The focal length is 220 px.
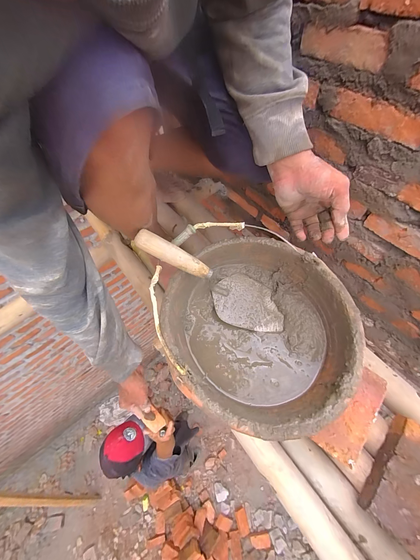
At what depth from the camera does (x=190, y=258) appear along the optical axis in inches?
13.20

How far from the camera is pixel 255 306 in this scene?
38.5cm

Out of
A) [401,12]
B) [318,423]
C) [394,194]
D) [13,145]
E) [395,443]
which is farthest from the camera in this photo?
[394,194]

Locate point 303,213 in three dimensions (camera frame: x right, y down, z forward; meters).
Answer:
(0.162, -0.115, 0.386)

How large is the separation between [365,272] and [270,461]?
17.67 inches

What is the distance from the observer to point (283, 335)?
1.187ft

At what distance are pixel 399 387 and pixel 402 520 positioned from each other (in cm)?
19.2

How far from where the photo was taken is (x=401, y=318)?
0.525m

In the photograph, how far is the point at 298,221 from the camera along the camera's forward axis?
395mm

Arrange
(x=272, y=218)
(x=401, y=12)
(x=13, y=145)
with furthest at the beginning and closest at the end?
(x=272, y=218), (x=401, y=12), (x=13, y=145)

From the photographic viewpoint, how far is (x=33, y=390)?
1567mm

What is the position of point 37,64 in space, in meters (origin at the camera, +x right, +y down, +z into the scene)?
(-0.096, -0.120, 0.125)

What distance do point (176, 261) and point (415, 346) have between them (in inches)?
24.24

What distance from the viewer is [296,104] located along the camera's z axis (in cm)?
29.9

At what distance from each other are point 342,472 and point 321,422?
0.820 feet

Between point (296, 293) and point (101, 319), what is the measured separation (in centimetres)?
33.6

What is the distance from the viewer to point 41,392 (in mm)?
1650

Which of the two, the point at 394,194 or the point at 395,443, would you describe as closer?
the point at 395,443

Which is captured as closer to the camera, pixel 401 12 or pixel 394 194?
pixel 401 12

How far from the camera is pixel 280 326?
1.238 feet

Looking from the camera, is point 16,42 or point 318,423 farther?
point 318,423

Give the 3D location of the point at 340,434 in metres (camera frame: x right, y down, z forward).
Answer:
(0.214, 0.253, 0.365)

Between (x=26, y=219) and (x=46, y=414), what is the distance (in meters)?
2.543
